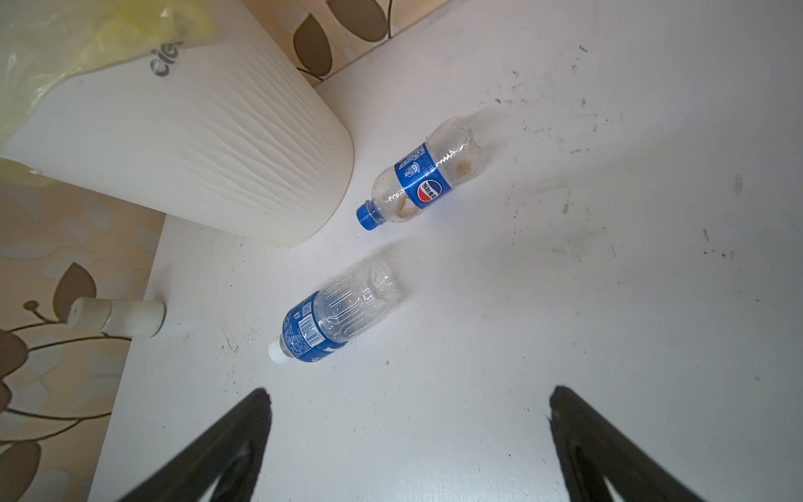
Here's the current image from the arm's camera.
> If a scanner read this picture from top to bottom, which of the Pepsi bottle at (x=423, y=178) or the white-capped bottle at (x=331, y=321) would get scanned first?
the Pepsi bottle
> Ranking the objects by how close they appear to the image's bottom edge, closest first, does the Pepsi bottle at (x=423, y=178) rank above the white-capped bottle at (x=331, y=321)?
no
